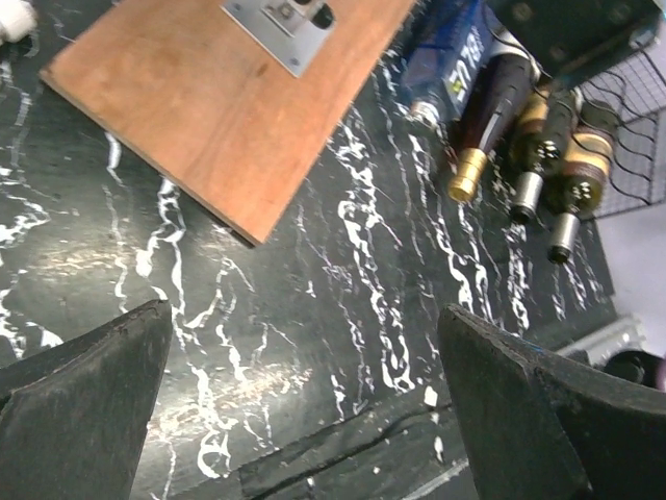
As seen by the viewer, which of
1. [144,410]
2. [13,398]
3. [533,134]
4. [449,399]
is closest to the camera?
[13,398]

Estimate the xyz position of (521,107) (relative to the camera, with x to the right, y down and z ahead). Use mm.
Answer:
(250, -189, 611)

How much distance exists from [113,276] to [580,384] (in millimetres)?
342

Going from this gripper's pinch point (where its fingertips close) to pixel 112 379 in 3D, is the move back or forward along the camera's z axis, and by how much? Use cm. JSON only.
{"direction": "back", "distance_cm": 4.7}

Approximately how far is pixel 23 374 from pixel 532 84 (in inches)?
26.59

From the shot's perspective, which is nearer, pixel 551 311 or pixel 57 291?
pixel 57 291

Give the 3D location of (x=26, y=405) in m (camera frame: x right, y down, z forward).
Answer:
(-0.050, 0.025, 0.070)

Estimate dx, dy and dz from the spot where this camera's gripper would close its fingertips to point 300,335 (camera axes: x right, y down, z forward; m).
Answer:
(-0.021, 0.063, 0.282)

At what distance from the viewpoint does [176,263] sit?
37.5cm

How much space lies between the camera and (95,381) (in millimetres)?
94

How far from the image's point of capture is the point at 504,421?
0.100 meters

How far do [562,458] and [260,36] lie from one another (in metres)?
0.456

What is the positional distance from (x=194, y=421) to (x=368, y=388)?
183 mm

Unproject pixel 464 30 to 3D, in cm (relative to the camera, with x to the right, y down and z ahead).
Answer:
(15.2, -25.4, 53.0)

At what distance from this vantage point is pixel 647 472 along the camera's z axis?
60mm

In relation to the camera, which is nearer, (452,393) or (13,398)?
(13,398)

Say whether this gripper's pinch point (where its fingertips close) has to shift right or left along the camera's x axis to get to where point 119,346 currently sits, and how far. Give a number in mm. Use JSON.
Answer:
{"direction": "left", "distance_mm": 41}

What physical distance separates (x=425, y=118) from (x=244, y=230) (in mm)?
235

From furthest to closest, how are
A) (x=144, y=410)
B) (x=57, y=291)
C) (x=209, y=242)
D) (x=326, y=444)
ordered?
(x=326, y=444), (x=209, y=242), (x=57, y=291), (x=144, y=410)

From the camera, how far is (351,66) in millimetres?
511

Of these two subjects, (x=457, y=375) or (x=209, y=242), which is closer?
(x=457, y=375)

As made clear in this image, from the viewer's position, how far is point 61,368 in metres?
0.083

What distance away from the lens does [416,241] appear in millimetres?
542

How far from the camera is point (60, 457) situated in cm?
8.0

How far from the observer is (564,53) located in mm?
188

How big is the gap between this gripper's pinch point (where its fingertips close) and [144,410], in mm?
56
